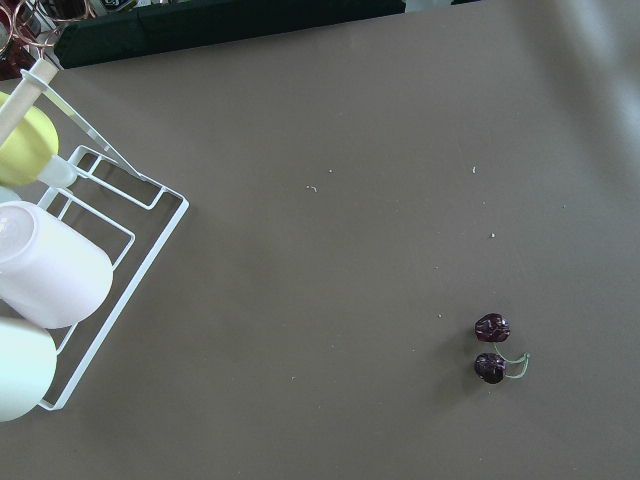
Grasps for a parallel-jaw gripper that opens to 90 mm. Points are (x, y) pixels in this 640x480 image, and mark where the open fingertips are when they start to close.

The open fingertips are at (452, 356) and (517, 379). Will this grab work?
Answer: Yes

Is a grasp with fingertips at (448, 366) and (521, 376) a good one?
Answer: Yes

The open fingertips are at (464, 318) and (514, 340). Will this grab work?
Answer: Yes

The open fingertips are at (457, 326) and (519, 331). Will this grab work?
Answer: Yes

